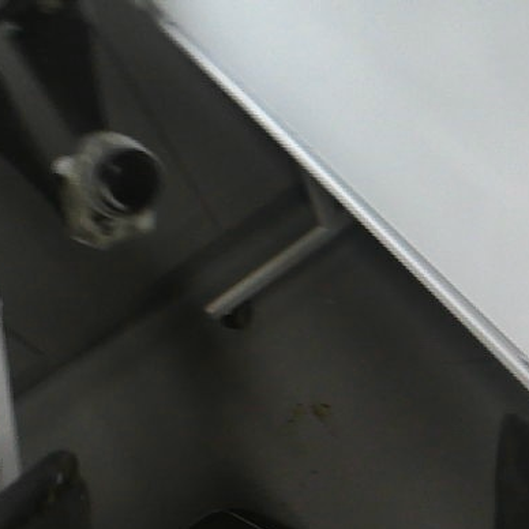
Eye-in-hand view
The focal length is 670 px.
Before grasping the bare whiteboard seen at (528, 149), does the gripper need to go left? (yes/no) No
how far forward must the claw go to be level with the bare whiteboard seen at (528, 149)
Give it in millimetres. I'd say 298 millimetres.
